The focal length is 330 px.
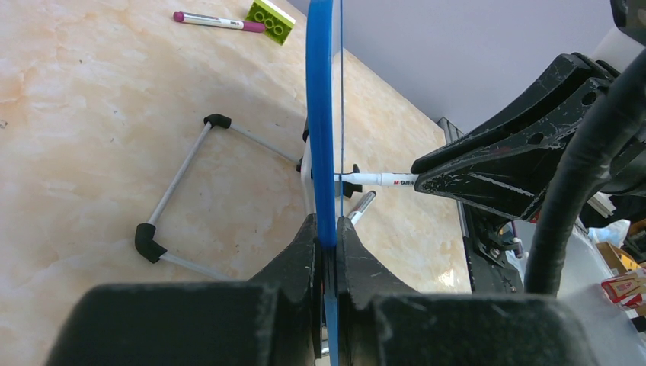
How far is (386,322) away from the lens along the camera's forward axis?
35mm

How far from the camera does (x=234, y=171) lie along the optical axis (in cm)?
28.8

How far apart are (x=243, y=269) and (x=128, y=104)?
16.3 cm

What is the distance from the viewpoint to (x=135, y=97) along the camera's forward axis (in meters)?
0.27

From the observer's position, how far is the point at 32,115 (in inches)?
8.33

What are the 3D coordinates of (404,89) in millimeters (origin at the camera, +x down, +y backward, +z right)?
(-212, -747, 173)

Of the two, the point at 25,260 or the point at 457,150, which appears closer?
the point at 25,260

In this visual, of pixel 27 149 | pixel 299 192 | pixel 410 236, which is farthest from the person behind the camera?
pixel 410 236

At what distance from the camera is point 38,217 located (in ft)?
0.59

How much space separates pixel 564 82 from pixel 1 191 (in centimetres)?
33.3

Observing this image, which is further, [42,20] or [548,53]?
[548,53]

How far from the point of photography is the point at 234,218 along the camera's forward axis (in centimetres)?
25.9

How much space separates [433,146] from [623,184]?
1.420ft

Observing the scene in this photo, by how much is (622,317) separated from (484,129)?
2.322ft

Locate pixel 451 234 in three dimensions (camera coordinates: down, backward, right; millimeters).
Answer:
(72, -458, 171)

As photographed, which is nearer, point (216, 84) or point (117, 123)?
point (117, 123)

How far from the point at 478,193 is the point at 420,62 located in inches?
21.54

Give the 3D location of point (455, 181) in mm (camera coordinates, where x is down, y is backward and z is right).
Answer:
(-1, -233, 90)

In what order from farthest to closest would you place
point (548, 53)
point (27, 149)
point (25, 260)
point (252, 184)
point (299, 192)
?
point (548, 53) → point (299, 192) → point (252, 184) → point (27, 149) → point (25, 260)

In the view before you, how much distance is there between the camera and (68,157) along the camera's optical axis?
0.689 feet

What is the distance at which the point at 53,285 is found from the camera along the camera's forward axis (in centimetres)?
16.7

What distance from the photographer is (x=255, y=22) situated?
0.48 m

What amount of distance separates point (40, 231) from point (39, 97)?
10.4cm
